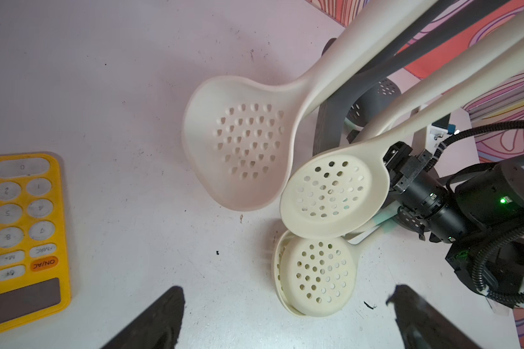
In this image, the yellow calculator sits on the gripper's left.
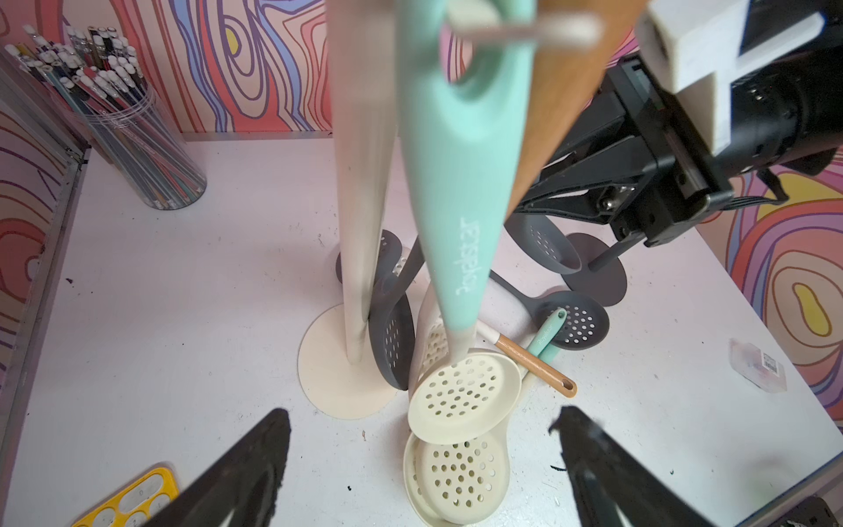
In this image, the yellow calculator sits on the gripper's left.
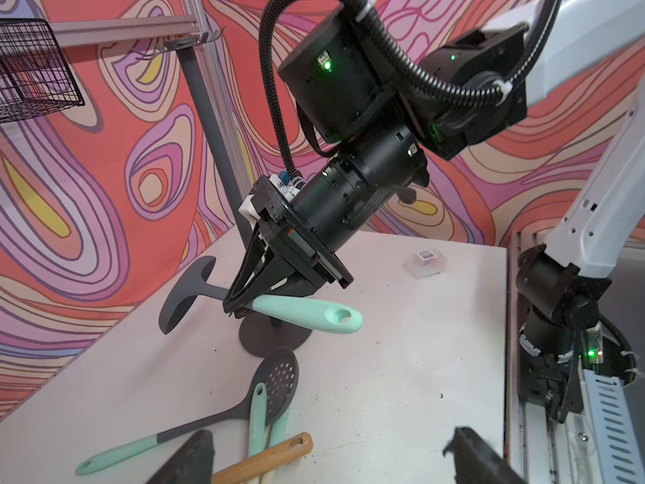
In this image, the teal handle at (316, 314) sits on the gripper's left.
